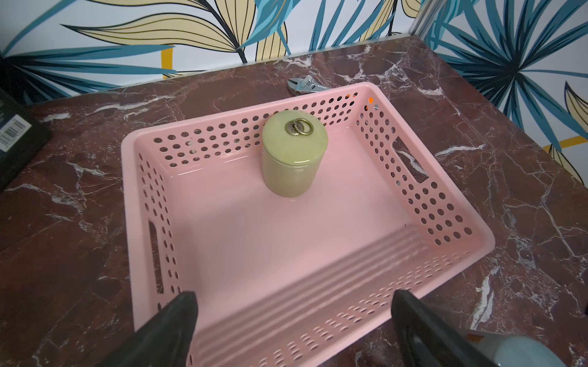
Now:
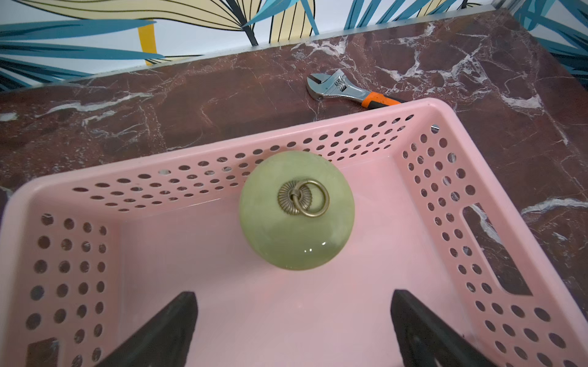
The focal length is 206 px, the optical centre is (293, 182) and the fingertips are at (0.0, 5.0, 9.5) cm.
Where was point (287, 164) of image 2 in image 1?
[287, 114]
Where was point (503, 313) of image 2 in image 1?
[420, 197]
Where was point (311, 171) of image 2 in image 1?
[302, 116]
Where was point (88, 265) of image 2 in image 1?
[158, 194]
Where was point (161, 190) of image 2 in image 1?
[204, 146]
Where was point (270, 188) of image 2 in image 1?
[280, 124]
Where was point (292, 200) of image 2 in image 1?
[294, 127]
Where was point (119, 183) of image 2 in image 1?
[181, 136]
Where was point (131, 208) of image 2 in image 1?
[179, 163]
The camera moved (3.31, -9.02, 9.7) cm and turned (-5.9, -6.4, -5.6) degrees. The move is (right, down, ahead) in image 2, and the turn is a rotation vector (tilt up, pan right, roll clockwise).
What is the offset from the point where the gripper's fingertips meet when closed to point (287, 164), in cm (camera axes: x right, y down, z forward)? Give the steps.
Same point in image 1: (287, 114)
Lens distortion: small, but non-square pixels can throw off triangulation
Estimated depth ≈ 14.4 cm
Right of the camera = (x − centre x) × depth / focal length = (287 − 293) × 14.4 / 206 = -0.4 cm
Down from the camera = (y − centre y) × depth / focal length = (164 − 182) × 14.4 / 206 = -1.3 cm
Offset = (right, down, depth) − fingertips = (-0.4, -1.3, 14.4) − (0.0, 5.0, 9.5) = (-0.4, -6.3, 4.9) cm
If I closed now, would that point be between the fingertips? no
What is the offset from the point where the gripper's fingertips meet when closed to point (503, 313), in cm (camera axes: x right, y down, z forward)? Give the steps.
Same point in image 1: (420, 197)
Lens distortion: small
Corrected for the turn = (420, 197) rotated by (5.9, 6.4, 5.6) degrees = (452, 191)
Disparity in y = 191 − 313 = -122 px
Pixels from centre = 191 − 182 = 9 px
Depth = (focal length × move down − pixels from centre × move ahead) / disparity = (206 × (-9.02) − 9 × 9.7) / (-122) = (-1858.12 − 87.3) / (-122) = -1945.42 / (-122) = 15.9 cm
Right of the camera ≈ 16.2 cm
Down from the camera ≈ 9.5 cm
Offset = (right, down, depth) − fingertips = (16.2, 9.5, 15.9) − (0.0, 5.0, 9.5) = (16.2, 4.5, 6.4) cm
If I closed now, would that point be between the fingertips? no
